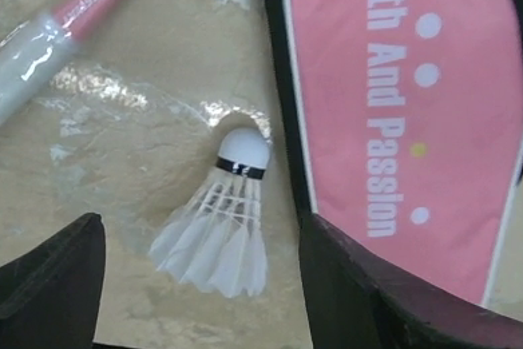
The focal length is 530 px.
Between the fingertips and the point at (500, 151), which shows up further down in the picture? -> The fingertips
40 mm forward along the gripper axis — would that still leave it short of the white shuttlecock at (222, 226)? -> Yes
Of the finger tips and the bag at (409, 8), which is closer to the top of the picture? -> The bag at (409, 8)
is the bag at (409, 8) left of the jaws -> No
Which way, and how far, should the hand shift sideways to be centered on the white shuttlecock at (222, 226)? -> Right 10 mm
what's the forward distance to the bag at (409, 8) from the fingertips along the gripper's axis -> 138 mm
